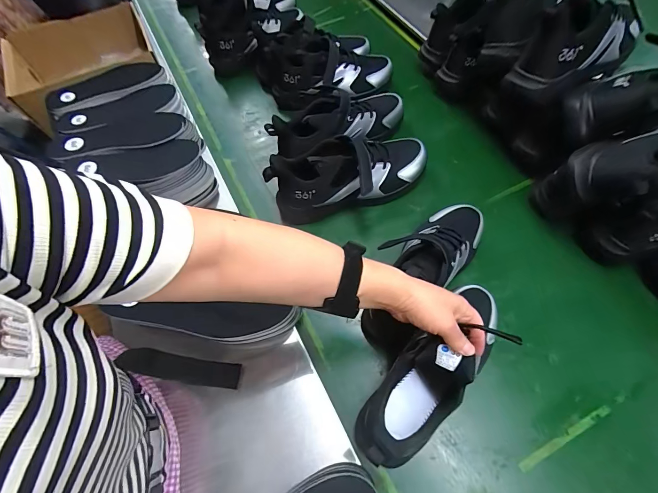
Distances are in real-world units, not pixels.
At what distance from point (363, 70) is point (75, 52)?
2.065ft

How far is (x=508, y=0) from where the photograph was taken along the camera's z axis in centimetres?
47.4

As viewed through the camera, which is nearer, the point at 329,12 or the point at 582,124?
the point at 582,124

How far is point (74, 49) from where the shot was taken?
72.7 centimetres

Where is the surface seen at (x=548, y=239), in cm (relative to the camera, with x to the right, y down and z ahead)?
(36.1, -1.2, 52.8)

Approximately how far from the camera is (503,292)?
498 mm

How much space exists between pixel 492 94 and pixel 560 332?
440 mm

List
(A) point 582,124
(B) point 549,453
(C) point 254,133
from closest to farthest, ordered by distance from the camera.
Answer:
(B) point 549,453 → (A) point 582,124 → (C) point 254,133

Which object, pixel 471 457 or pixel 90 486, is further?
pixel 471 457

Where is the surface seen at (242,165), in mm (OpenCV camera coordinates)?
(-172, -162, 655)

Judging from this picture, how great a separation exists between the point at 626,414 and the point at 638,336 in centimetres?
11.1

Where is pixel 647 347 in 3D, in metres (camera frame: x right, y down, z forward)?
(0.442, 0.139, 0.441)

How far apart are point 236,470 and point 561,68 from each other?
0.729m

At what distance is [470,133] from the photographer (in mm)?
653

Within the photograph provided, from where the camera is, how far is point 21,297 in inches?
6.99

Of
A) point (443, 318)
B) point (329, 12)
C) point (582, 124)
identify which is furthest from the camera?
point (329, 12)

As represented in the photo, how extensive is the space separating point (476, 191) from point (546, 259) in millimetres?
161

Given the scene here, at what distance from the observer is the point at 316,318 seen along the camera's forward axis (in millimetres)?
508

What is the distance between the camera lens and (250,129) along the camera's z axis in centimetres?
69.5

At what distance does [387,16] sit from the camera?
0.770m

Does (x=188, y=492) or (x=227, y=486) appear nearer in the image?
(x=188, y=492)

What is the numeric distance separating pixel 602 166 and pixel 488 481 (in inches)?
16.30

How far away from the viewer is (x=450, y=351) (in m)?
0.359
